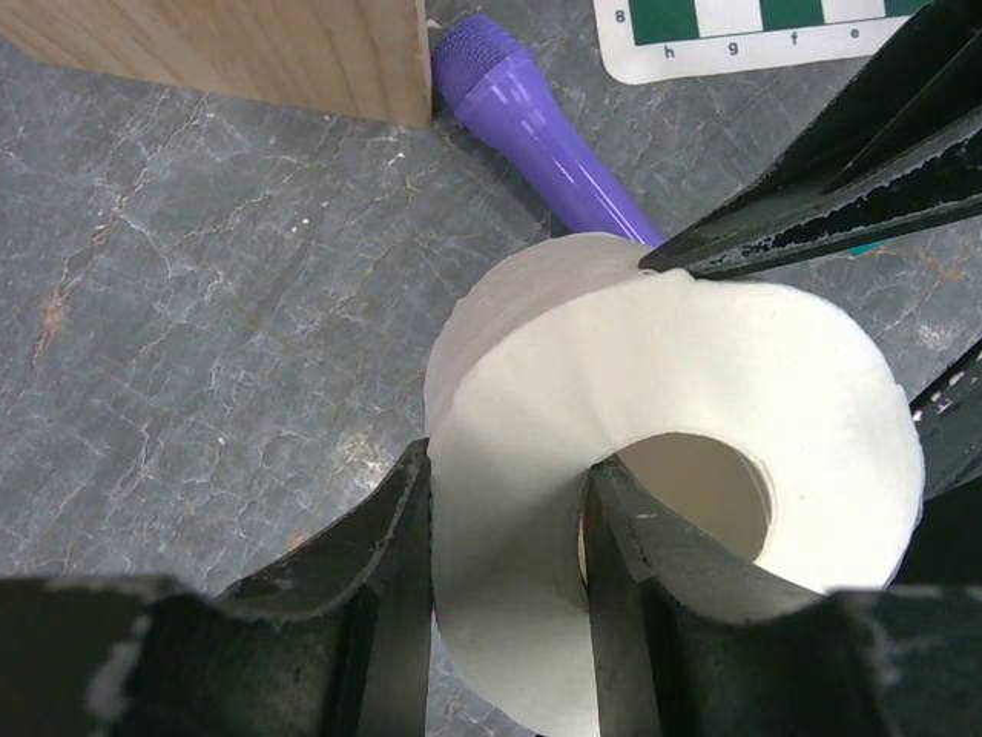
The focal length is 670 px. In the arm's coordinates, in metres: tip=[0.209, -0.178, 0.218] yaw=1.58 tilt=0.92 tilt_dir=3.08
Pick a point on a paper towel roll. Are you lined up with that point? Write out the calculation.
Paper towel roll: at (599, 353)
Going straight down, the gripper lands at: (517, 453)
Error right in the image: about 0.012 m
Error up in the image: about 0.021 m
Image right, in the arm's axes = (cos(yaw), sin(yaw)) = (cos(1.58), sin(1.58)) = (-0.009, 1.000)
Image up, in the arm's axes = (-sin(yaw), cos(yaw)) = (-1.000, -0.009)
Move = error right * image right + error up * image up = 0.012 * (-0.009, 1.000) + 0.021 * (-1.000, -0.009) = (-0.021, 0.012) m
Goal = tip + move = (0.209, -0.178) + (-0.021, 0.012) = (0.188, -0.166) m
Distance to move = sqrt((-0.021)^2 + 0.012^2) = 0.024 m
Lined up (within 0.02 m)? 0.024 >= 0.02, so no
